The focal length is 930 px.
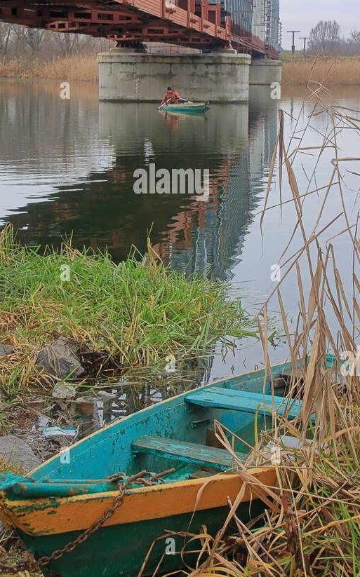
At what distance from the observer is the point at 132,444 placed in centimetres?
463

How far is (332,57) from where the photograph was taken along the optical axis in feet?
15.6

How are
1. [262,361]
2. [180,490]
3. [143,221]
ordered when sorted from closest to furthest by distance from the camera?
[180,490] < [262,361] < [143,221]

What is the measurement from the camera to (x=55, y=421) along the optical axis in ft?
21.9

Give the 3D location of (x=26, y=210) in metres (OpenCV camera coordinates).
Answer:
(-2.51, -1.27, 15.10)

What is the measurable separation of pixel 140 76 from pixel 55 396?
4177 centimetres

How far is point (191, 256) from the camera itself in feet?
40.0

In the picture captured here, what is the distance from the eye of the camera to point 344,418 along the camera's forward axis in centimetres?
419

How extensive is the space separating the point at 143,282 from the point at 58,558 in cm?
547

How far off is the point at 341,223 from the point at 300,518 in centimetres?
1132

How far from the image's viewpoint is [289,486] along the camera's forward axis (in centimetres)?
397

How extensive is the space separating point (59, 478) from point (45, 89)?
178ft

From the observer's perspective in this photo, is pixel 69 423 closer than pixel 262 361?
Yes

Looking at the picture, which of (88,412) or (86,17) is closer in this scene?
(88,412)

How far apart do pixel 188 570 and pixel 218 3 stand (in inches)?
1577

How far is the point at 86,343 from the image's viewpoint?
802 centimetres

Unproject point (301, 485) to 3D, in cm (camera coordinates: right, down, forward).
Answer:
(53, 86, 415)

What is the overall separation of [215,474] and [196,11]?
3451 cm

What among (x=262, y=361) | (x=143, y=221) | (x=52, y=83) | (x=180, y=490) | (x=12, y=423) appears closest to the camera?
(x=180, y=490)

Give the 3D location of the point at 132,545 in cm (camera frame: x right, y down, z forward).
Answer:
(-19, 106, 393)

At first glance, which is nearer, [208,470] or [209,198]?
[208,470]

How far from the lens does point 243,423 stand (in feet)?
17.6

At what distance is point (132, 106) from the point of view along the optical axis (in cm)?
4526
